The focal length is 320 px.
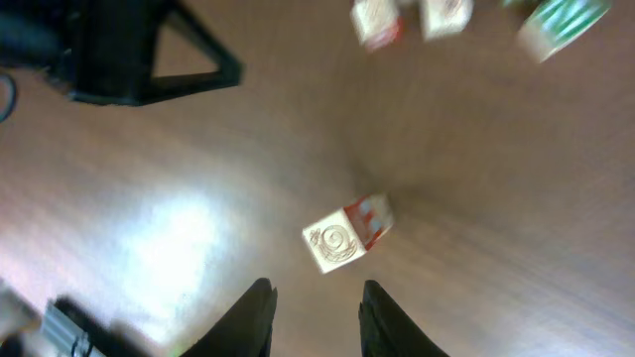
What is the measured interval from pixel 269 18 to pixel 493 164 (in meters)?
0.254

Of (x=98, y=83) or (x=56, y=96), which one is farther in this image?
(x=56, y=96)

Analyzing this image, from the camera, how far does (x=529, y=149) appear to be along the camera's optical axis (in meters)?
0.247

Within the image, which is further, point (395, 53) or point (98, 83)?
point (395, 53)

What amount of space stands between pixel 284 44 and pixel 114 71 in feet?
0.724

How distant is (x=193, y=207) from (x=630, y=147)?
1.315ft

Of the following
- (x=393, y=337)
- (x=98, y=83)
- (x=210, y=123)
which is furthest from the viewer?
(x=210, y=123)

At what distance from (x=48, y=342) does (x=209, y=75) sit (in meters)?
0.547

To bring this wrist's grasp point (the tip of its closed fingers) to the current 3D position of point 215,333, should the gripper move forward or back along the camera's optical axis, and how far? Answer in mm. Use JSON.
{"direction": "back", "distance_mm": 32}

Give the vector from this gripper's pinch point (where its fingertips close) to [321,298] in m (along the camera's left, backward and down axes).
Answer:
(-0.008, -0.228, 0.088)

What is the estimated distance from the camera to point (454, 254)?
0.894ft

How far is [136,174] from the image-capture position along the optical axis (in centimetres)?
41.5

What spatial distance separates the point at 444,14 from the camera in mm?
248

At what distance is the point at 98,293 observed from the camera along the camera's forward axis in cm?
46.0

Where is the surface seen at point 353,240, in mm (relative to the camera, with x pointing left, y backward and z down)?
(-22, -178, 35)

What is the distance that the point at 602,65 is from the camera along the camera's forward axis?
0.746 ft

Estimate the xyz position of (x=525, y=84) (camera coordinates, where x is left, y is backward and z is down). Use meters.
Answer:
(-0.162, -0.246, -0.071)

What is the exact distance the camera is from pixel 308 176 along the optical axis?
1.053 feet

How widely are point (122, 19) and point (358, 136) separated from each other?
0.690 feet

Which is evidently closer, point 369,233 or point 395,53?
point 369,233

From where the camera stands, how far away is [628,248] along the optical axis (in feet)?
0.748

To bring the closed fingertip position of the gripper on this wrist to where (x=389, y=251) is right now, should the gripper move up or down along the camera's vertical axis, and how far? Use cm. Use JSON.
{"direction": "down", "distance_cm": 3.3}

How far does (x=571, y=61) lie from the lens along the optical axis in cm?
23.4

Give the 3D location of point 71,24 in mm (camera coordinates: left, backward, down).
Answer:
(96, -125, -60)

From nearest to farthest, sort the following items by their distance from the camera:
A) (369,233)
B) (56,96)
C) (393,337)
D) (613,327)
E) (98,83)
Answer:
(393,337)
(98,83)
(369,233)
(613,327)
(56,96)

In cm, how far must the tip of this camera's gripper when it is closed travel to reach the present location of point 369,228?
11.7

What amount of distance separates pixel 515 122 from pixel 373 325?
0.242 m
